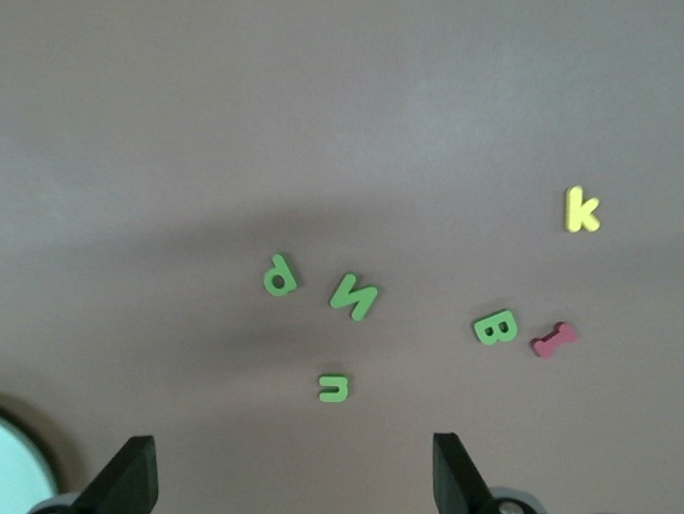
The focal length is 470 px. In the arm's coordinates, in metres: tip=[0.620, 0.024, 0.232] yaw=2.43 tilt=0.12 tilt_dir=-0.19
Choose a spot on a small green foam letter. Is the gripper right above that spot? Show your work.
Small green foam letter: at (343, 297)
Where the gripper would land: (339, 294)
Offset right in the picture ≈ 0.004 m
Offset up in the picture ≈ -0.003 m
Picture right, in the arm's axes = (cos(yaw), sin(yaw)) = (cos(2.43), sin(2.43)) = (-0.757, 0.653)
Picture up, in the arm's axes = (-sin(yaw), cos(yaw)) = (-0.653, -0.757)
Move = offset right · picture right + offset up · picture up = 0.004 · (-0.757, 0.653) + (-0.003) · (-0.653, -0.757) = (-0.001, 0.005) m
Goal = tip + move = (0.620, 0.024) + (-0.001, 0.005) = (0.619, 0.029) m
Length of the move = √((-0.001)² + 0.005²) = 0.005 m
Lined up (within 0.02 m)? 0.005 < 0.02, so yes
